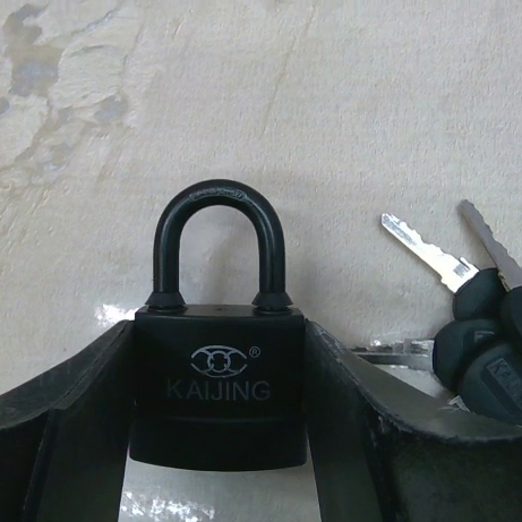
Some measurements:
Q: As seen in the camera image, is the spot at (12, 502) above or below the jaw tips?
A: below
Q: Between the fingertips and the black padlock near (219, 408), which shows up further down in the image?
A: the black padlock near (219, 408)
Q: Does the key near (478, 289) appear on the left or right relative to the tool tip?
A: right
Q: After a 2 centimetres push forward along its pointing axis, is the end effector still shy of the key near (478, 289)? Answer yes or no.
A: no
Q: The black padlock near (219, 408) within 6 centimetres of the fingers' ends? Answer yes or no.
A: yes
